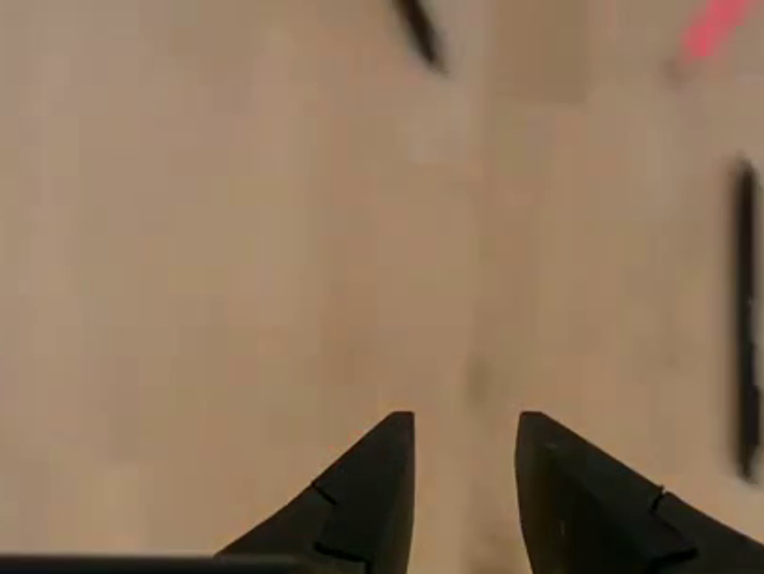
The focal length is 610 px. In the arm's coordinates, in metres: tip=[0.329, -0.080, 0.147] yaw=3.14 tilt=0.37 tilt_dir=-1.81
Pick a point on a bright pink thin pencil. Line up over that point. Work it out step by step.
Bright pink thin pencil: at (708, 36)
Where the gripper would land: (406, 386)
Error right in the picture ~ 0.136 m
Error up in the picture ~ 0.154 m
Picture right, in the arm's axes = (cos(yaw), sin(yaw)) = (cos(3.14), sin(3.14)) = (-1.000, 0.002)
Picture up, in the arm's axes = (-sin(yaw), cos(yaw)) = (-0.002, -1.000)
Move = error right * picture right + error up * picture up = 0.136 * (-1.000, 0.002) + 0.154 * (-0.002, -1.000) = (-0.136, -0.154) m
New position = tip + move = (0.329, -0.080) + (-0.136, -0.154) = (0.193, -0.234) m
Length of the move = sqrt((-0.136)**2 + (-0.154)**2) = 0.205 m
Lined up already (within 0.02 m)? 0.205 >= 0.02, so no
